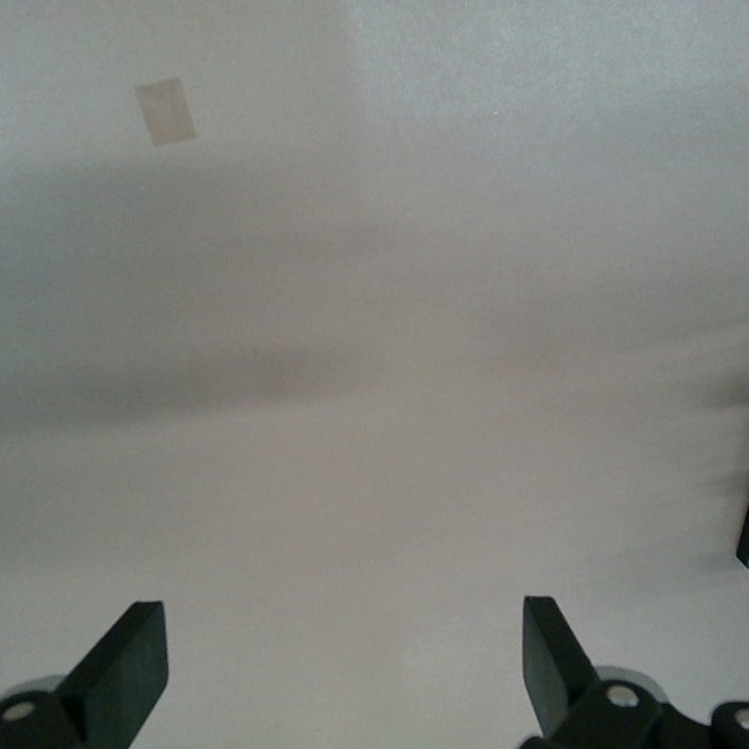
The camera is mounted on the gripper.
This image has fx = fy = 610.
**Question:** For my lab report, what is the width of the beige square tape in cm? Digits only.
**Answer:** 2.3

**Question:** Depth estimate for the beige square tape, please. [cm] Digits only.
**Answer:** 31.6

